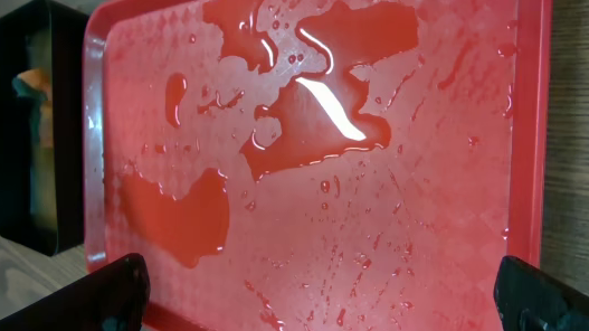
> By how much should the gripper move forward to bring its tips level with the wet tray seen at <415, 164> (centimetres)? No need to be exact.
10 cm.
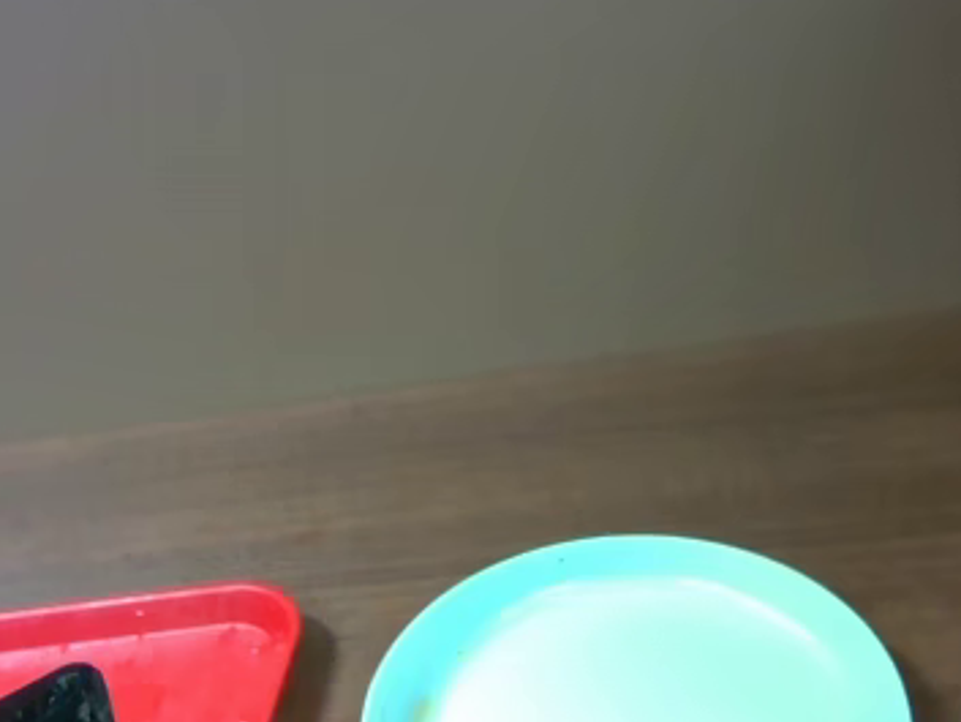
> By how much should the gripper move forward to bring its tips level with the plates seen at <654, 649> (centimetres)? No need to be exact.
20 cm.
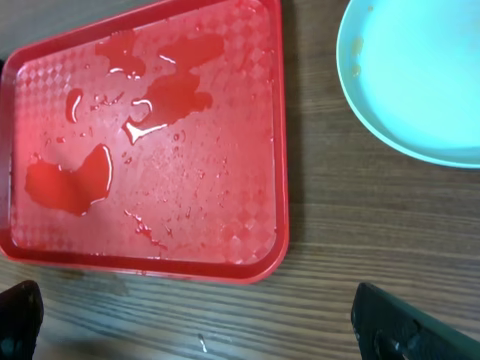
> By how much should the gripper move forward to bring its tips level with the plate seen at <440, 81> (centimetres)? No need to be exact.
19 cm.
